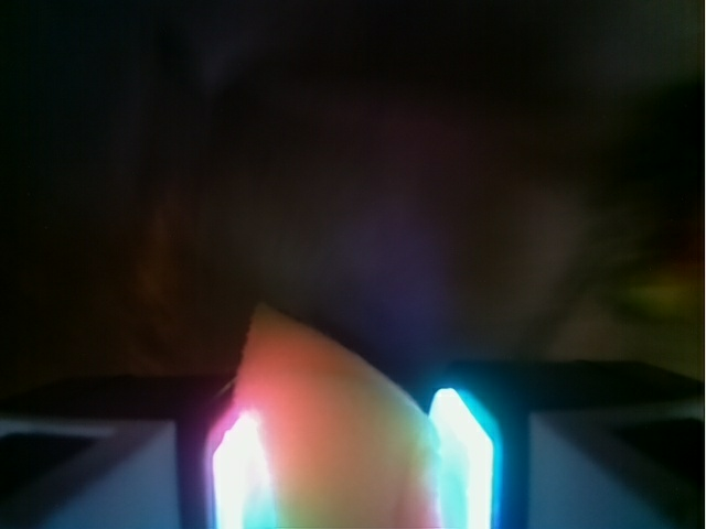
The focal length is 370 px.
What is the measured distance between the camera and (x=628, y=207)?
8.9 centimetres

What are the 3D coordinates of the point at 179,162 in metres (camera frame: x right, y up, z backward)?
(-0.047, 0.032, -0.109)

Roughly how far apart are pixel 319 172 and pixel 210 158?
3.4cm

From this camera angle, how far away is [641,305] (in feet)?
0.288

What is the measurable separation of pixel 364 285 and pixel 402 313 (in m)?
0.013

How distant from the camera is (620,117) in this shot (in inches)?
3.43

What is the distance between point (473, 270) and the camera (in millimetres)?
95

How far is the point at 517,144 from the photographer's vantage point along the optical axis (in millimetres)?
93

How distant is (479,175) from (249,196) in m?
0.064

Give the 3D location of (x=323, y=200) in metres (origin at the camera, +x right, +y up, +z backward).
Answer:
(-0.003, 0.019, -0.102)

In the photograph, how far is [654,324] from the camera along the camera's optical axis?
87 millimetres

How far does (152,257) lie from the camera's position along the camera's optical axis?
111mm

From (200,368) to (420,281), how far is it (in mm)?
69

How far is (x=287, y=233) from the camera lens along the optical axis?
104mm

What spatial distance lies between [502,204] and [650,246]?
0.130 feet

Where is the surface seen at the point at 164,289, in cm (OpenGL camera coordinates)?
(-5.2, -0.6, -11.0)

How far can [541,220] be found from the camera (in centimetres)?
9.2
